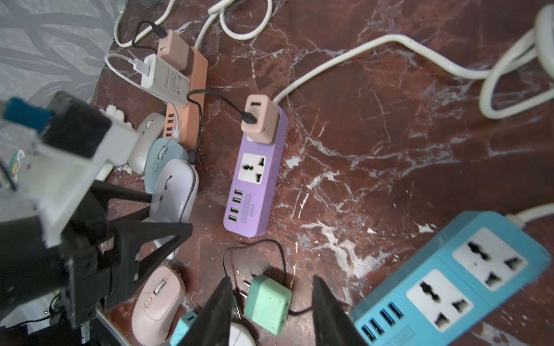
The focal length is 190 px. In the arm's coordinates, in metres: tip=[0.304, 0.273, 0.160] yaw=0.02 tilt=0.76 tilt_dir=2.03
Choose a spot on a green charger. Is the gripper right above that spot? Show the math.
Green charger: pixel (268, 300)
Where the gripper would land: (320, 246)
Offset right in the picture ≈ -0.054 m
Offset up in the picture ≈ -0.053 m
Picture right, in the arm's axes = (cos(yaw), sin(yaw)) = (cos(0.02), sin(0.02)) = (1.000, 0.020)
Picture up, in the arm's axes = (-sin(yaw), cos(yaw)) = (-0.020, 1.000)
Move = offset right × picture right + offset up × picture up = -0.054 × (1.000, 0.020) + (-0.053) × (-0.020, 1.000) = (-0.053, -0.054) m
Target = tip + move = (0.304, 0.273) + (-0.053, -0.054) = (0.251, 0.219) m
Distance to move = √((-0.053)² + (-0.054)²) = 0.076 m
Lined up (within 0.02 m)? 0.076 ≥ 0.02, so no
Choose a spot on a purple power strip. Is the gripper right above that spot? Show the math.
Purple power strip: pixel (251, 196)
Where the gripper would land: (320, 246)
Offset right in the picture ≈ -0.076 m
Offset up in the picture ≈ 0.056 m
Picture right, in the arm's axes = (cos(yaw), sin(yaw)) = (cos(0.02), sin(0.02)) = (1.000, 0.020)
Picture up, in the arm's axes = (-sin(yaw), cos(yaw)) = (-0.020, 1.000)
Move = offset right × picture right + offset up × picture up = -0.076 × (1.000, 0.020) + 0.056 × (-0.020, 1.000) = (-0.077, 0.054) m
Target = tip + move = (0.304, 0.273) + (-0.077, 0.054) = (0.227, 0.327) m
Distance to move = √((-0.077)² + 0.054²) = 0.094 m
Lined up (within 0.02 m)? 0.094 ≥ 0.02, so no
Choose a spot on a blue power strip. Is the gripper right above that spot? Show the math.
Blue power strip: pixel (482, 258)
Where the gripper would land: (320, 246)
Offset right in the picture ≈ 0.134 m
Offset up in the picture ≈ 0.001 m
Picture right, in the arm's axes = (cos(yaw), sin(yaw)) = (cos(0.02), sin(0.02)) = (1.000, 0.020)
Picture up, in the arm's axes = (-sin(yaw), cos(yaw)) = (-0.020, 1.000)
Move = offset right × picture right + offset up × picture up = 0.134 × (1.000, 0.020) + 0.001 × (-0.020, 1.000) = (0.134, 0.004) m
Target = tip + move = (0.304, 0.273) + (0.134, 0.004) = (0.438, 0.277) m
Distance to move = √(0.134² + 0.004²) = 0.134 m
Lined up (within 0.02 m)? 0.134 ≥ 0.02, so no
